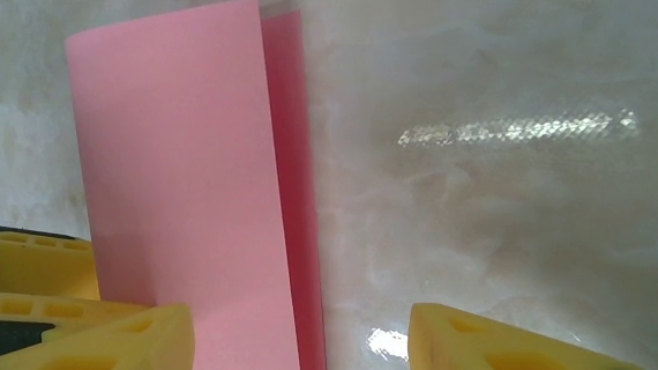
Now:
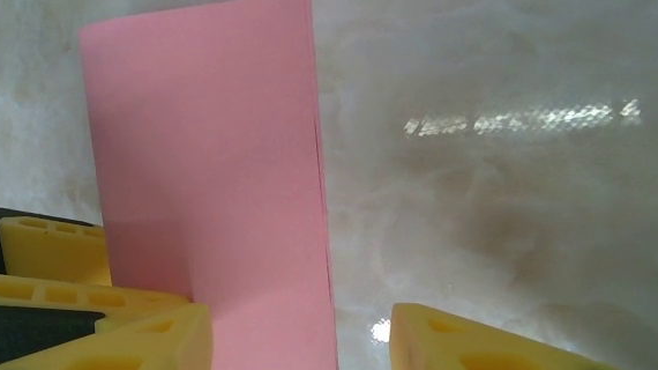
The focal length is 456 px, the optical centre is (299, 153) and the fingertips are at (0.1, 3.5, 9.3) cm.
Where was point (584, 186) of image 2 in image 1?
[544, 188]
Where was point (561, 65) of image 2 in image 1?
[522, 79]
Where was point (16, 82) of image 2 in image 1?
[21, 92]
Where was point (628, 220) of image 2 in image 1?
[582, 218]
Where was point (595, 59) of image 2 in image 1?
[550, 75]
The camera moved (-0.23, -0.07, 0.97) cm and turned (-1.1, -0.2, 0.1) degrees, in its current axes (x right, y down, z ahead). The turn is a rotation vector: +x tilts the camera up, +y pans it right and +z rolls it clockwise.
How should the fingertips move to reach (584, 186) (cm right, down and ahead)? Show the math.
In image 1: (544, 188)
Lens distortion: small
With the camera's turn undone = (544, 188) rotated by (1.1, 0.2, -0.1) degrees = (546, 179)
Disparity in x = 546 - 584 = -38 px
Pixels from centre = 546 - 299 = 247 px
Depth = (focal length * move right - pixels from centre * move ahead) / disparity = (456 * (-0.23) - 247 * 0.97) / (-38) = (-104.88 - 239.59) / (-38) = -344.47 / (-38) = 9.1 cm
Right of the camera = (x - centre x) * depth / focal length = (584 - 299) * 9.1 / 456 = 5.7 cm
Down from the camera = (y - centre y) * depth / focal length = (186 - 153) * 9.1 / 456 = 0.7 cm
From the fingertips = (right, down, depth) - fingertips = (5.7, 0.7, 9.1) - (0.1, 3.5, 9.3) = (5.6, -2.8, -0.2) cm
If I closed now, would that point be between the fingertips? no
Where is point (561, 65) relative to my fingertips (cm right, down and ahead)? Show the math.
In image 1: (522, 79)
Lens distortion: small
With the camera's turn undone = (522, 79) rotated by (1.1, 0.2, -0.1) degrees = (525, 69)
Disparity in x = 525 - 561 = -36 px
Pixels from centre = 525 - 299 = 226 px
Depth = (focal length * move right - pixels from centre * move ahead) / disparity = (456 * (-0.23) - 226 * 0.97) / (-36) = (-104.88 - 219.22) / (-36) = -324.1 / (-36) = 9.0 cm
Right of the camera = (x - centre x) * depth / focal length = (561 - 299) * 9.0 / 456 = 5.2 cm
Down from the camera = (y - centre y) * depth / focal length = (65 - 153) * 9.0 / 456 = -1.7 cm
From the fingertips = (right, down, depth) - fingertips = (5.2, -1.7, 9.0) - (0.1, 3.5, 9.3) = (5.1, -5.2, -0.3) cm
If I closed now, would that point be between the fingertips? no
